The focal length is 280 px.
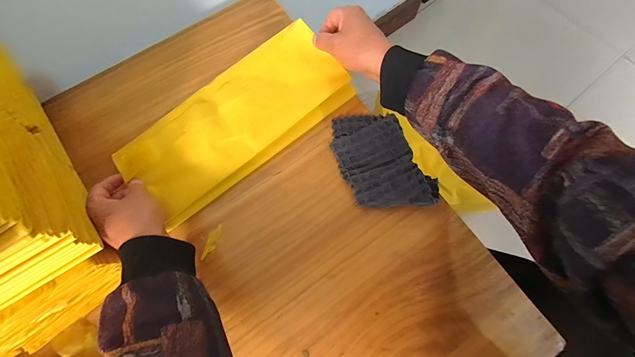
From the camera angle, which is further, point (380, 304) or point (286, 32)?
point (286, 32)

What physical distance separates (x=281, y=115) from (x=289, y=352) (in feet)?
0.955

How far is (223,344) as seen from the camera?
10.54 inches

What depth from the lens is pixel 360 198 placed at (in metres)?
0.356

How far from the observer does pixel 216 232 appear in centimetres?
36.6

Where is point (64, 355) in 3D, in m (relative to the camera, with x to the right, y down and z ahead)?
(-0.285, 0.200, 0.318)

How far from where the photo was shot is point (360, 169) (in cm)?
37.6

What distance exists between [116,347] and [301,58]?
14.61 inches

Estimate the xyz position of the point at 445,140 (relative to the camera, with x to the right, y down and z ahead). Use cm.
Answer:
(13.8, -4.1, 30.3)

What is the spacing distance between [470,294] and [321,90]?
319 mm

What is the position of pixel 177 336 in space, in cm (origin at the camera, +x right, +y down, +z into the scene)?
(-11.8, 13.3, 23.8)

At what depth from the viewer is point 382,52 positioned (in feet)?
1.052

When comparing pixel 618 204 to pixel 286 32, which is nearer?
pixel 618 204

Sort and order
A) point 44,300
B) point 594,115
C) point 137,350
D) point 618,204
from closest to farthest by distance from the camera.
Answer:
1. point 618,204
2. point 137,350
3. point 44,300
4. point 594,115

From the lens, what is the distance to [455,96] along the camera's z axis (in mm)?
287

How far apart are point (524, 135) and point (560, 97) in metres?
1.285

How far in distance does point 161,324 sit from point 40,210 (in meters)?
0.139

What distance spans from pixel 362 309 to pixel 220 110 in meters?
0.312

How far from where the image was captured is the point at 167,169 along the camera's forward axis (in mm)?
351

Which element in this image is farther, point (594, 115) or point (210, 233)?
point (594, 115)

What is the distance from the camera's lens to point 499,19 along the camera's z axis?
1150mm

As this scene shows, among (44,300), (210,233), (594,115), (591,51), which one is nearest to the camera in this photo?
(44,300)

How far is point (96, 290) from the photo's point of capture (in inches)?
12.90
